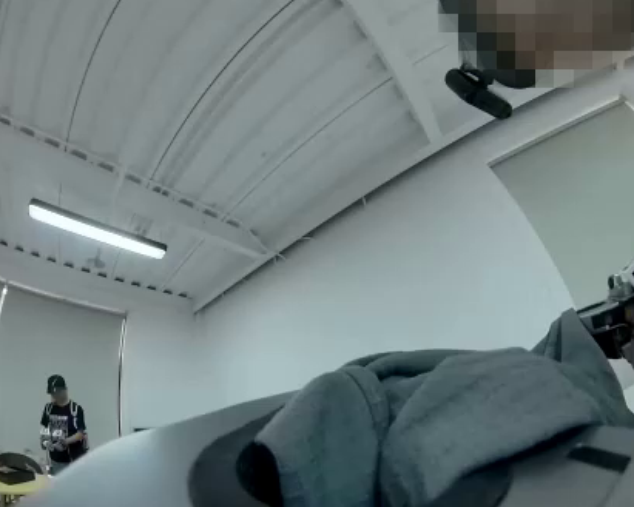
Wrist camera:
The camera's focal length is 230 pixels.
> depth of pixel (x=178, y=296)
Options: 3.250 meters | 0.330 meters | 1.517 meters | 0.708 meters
3.250 meters
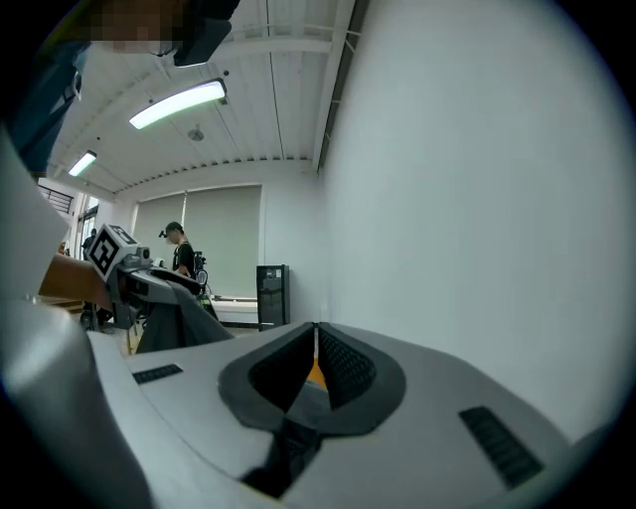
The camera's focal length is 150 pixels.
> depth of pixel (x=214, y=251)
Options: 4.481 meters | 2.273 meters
2.273 meters
